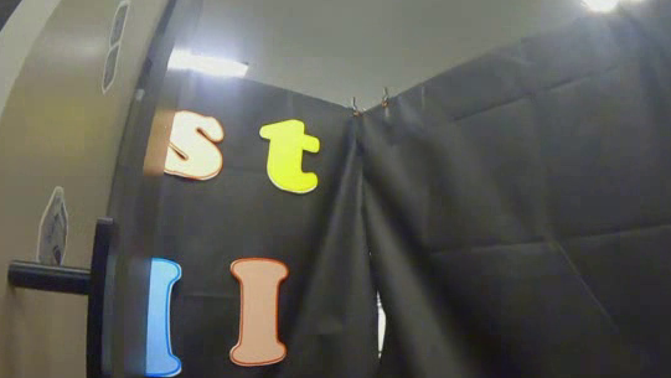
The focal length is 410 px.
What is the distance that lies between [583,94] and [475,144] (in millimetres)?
316

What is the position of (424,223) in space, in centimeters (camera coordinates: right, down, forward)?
(23.4, 9.8, 101.1)

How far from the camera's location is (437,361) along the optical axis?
83.0cm

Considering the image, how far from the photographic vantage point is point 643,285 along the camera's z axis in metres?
0.515

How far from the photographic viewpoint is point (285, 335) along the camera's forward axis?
1014 millimetres

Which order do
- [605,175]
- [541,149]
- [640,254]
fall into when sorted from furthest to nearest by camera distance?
[541,149], [605,175], [640,254]

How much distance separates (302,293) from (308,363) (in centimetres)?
23.3

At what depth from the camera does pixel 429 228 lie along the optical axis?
3.256ft

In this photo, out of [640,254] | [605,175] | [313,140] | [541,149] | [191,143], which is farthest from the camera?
[313,140]

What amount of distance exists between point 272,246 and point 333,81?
0.718 metres

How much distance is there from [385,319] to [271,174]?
583mm

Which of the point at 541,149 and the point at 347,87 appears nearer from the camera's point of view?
the point at 541,149

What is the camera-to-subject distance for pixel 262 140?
118.4cm

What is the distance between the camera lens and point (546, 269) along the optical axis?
2.261 feet

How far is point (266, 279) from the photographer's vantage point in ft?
3.350

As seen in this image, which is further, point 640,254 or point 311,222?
point 311,222

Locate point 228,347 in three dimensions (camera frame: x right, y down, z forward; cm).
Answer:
(-27.4, 45.9, 91.3)

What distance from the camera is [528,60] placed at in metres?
0.874

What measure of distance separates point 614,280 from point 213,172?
3.279ft

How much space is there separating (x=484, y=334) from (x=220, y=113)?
38.89 inches

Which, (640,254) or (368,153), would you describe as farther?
(368,153)

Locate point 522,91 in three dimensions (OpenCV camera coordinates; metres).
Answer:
(0.454, -0.287, 0.867)

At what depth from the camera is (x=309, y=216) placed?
3.843 ft
